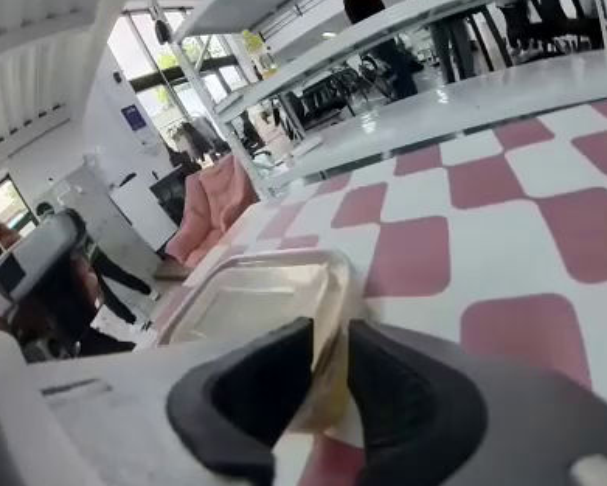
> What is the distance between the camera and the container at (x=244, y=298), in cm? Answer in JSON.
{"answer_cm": 22.1}
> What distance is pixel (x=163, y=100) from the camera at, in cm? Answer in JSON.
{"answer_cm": 410.8}
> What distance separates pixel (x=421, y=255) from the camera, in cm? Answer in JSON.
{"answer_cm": 18.1}
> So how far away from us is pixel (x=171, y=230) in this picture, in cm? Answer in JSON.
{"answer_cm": 345.6}
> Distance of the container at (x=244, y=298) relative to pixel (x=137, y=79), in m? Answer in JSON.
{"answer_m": 5.725}
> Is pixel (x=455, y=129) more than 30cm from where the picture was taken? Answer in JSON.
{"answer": true}
